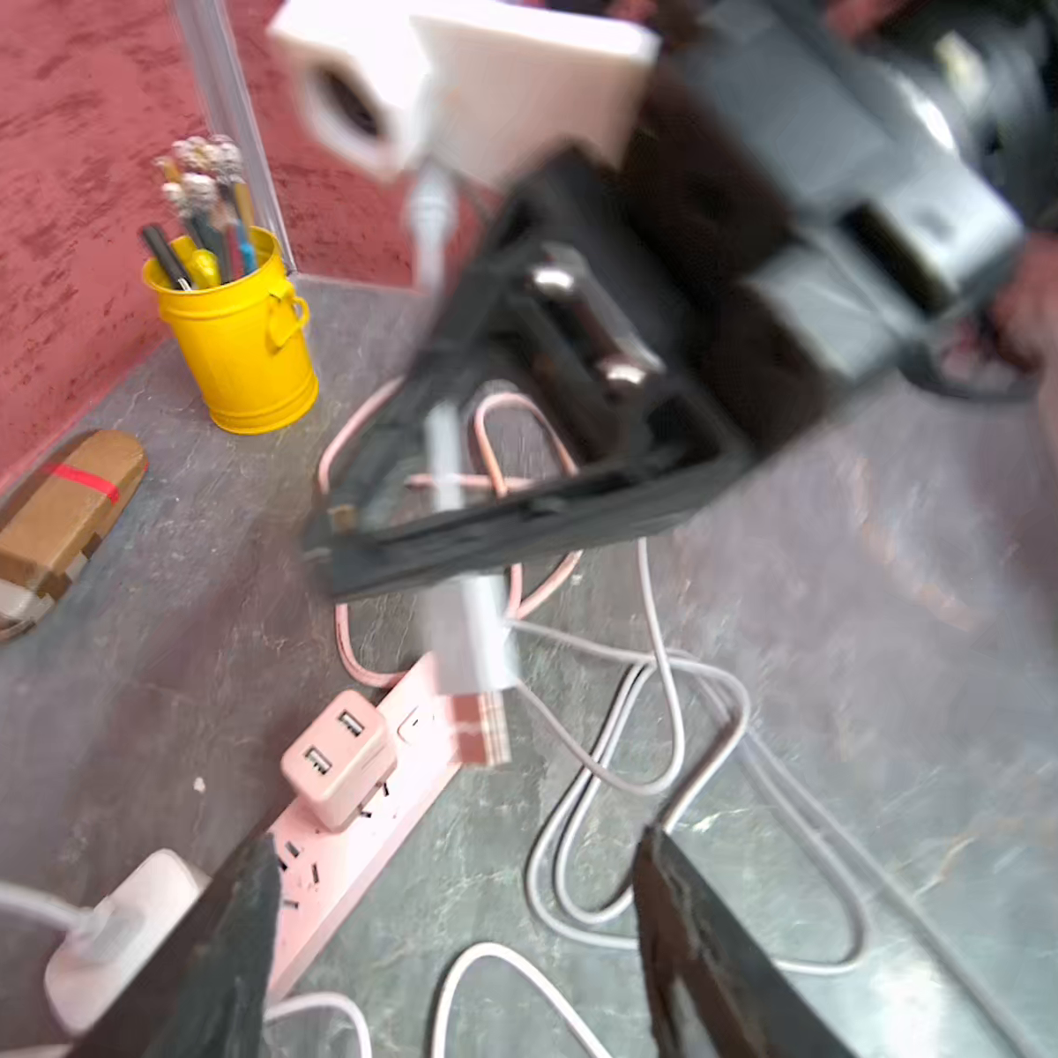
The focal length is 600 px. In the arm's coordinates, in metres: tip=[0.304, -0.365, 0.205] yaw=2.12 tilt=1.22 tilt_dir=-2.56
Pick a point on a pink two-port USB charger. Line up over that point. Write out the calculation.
Pink two-port USB charger: pixel (338, 761)
Spot straight below the gripper: (494, 1015)
Error right in the image ≈ -0.057 m
Error up in the image ≈ 0.069 m
Image right, in the arm's axes = (cos(yaw), sin(yaw)) = (cos(2.12), sin(2.12)) = (-0.522, 0.853)
Image up, in the arm's axes = (-sin(yaw), cos(yaw)) = (-0.853, -0.522)
Move = error right × image right + error up × image up = -0.057 × (-0.522, 0.853) + 0.069 × (-0.853, -0.522) = (-0.029, -0.085) m
Goal = tip + move = (0.304, -0.365) + (-0.029, -0.085) = (0.275, -0.450) m
Length of the move = √((-0.029)² + (-0.085)²) = 0.090 m
Already lined up (within 0.02 m)? 0.090 ≥ 0.02, so no
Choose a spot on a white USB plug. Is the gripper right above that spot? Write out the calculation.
White USB plug: pixel (470, 642)
Spot straight below the gripper: (494, 1015)
Error right in the image ≈ 0.003 m
Error up in the image ≈ 0.036 m
Image right, in the arm's axes = (cos(yaw), sin(yaw)) = (cos(2.12), sin(2.12)) = (-0.522, 0.853)
Image up, in the arm's axes = (-sin(yaw), cos(yaw)) = (-0.853, -0.522)
Move = error right × image right + error up × image up = 0.003 × (-0.522, 0.853) + 0.036 × (-0.853, -0.522) = (-0.032, -0.016) m
Goal = tip + move = (0.304, -0.365) + (-0.032, -0.016) = (0.272, -0.381) m
Length of the move = √((-0.032)² + (-0.016)²) = 0.036 m
Lined up (within 0.02 m)? 0.036 ≥ 0.02, so no
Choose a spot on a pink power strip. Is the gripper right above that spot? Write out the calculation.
Pink power strip: pixel (346, 871)
Spot straight below the gripper: (494, 1015)
Error right in the image ≈ -0.060 m
Error up in the image ≈ 0.044 m
Image right, in the arm's axes = (cos(yaw), sin(yaw)) = (cos(2.12), sin(2.12)) = (-0.522, 0.853)
Image up, in the arm's axes = (-sin(yaw), cos(yaw)) = (-0.853, -0.522)
Move = error right × image right + error up × image up = -0.060 × (-0.522, 0.853) + 0.044 × (-0.853, -0.522) = (-0.006, -0.074) m
Goal = tip + move = (0.304, -0.365) + (-0.006, -0.074) = (0.298, -0.439) m
Length of the move = √((-0.006)² + (-0.074)²) = 0.074 m
Lined up (within 0.02 m)? 0.074 ≥ 0.02, so no
